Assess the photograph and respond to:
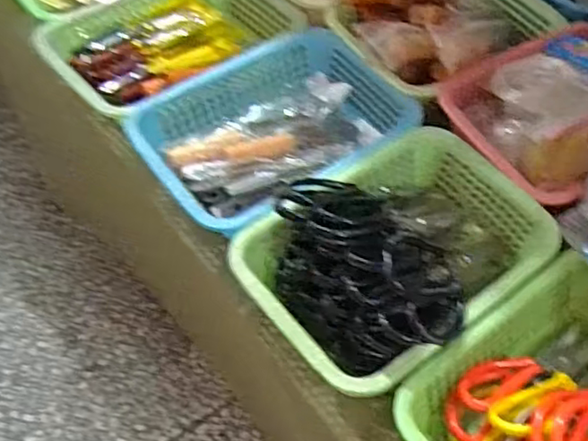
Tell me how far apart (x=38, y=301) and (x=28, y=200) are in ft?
0.879

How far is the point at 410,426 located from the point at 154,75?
1.931ft

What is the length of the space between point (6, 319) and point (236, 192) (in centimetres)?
64.3

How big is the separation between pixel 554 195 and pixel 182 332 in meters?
0.702

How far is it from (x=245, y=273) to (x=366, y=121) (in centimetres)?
31.9

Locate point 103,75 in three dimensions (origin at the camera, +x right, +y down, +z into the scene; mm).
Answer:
(-242, -188, 908)

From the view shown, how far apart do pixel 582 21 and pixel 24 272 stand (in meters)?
1.043

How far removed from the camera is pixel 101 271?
1.265 metres

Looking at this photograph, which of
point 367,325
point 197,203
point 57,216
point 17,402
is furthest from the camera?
point 57,216

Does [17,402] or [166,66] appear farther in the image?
[17,402]

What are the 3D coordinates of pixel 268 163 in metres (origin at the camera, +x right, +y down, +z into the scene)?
(-0.027, -0.067, 0.789)

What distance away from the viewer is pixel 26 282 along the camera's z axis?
1.259 m

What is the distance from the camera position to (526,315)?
2.090 feet

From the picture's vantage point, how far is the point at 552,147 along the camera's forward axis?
649mm

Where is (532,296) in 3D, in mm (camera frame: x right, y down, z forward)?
(243, 77, 630)

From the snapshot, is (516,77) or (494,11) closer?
(516,77)

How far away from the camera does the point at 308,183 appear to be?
71.0 centimetres

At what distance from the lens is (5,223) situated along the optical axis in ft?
4.471

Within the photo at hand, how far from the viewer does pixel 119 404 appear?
108.4cm

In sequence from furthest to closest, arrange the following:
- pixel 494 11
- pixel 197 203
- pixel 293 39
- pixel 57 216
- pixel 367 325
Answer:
1. pixel 57 216
2. pixel 494 11
3. pixel 293 39
4. pixel 197 203
5. pixel 367 325

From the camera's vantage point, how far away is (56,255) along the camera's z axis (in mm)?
1294

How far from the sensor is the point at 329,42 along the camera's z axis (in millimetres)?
870
